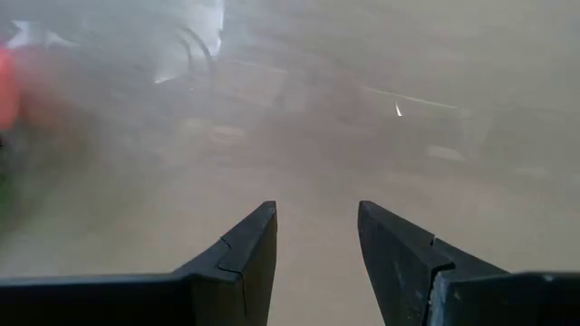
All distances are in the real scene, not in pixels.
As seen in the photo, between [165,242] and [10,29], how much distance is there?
14.8cm

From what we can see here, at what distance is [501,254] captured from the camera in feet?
0.527

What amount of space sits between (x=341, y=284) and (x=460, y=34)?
0.149 m

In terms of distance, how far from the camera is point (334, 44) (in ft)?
0.476

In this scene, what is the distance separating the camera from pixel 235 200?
0.565 feet

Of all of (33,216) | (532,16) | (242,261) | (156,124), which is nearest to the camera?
(242,261)

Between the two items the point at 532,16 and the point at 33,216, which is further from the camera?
the point at 33,216

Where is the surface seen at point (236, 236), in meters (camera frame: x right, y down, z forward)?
(-0.015, 0.019, 0.075)

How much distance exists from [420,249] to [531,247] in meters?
0.135

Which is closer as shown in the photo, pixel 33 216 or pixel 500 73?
pixel 500 73

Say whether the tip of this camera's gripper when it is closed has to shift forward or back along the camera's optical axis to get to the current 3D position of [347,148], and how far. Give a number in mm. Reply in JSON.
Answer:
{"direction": "forward", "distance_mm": 48}

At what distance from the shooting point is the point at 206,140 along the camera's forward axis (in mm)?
165

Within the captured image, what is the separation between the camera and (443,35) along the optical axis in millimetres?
138

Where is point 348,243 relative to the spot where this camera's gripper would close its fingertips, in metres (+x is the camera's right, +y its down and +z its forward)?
(0.020, 0.028, 0.061)

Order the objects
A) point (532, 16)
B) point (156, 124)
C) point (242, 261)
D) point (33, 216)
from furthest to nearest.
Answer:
1. point (33, 216)
2. point (156, 124)
3. point (532, 16)
4. point (242, 261)

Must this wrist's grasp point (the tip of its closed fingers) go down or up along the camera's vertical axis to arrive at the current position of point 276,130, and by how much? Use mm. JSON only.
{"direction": "up", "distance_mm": 36}

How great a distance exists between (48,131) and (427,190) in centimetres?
22.4

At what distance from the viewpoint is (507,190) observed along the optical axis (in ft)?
0.499

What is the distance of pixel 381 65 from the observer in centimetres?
14.5

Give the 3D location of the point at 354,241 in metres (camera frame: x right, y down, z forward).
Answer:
(0.034, 0.045, 0.169)

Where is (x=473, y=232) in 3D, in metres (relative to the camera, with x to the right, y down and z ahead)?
(0.097, 0.038, 0.160)

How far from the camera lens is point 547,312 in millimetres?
37

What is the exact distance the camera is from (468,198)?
0.510 ft

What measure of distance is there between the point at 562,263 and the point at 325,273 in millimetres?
128

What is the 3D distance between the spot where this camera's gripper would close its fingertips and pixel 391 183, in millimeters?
65

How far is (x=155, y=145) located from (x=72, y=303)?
0.147 meters

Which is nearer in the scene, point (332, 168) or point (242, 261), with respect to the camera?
point (242, 261)
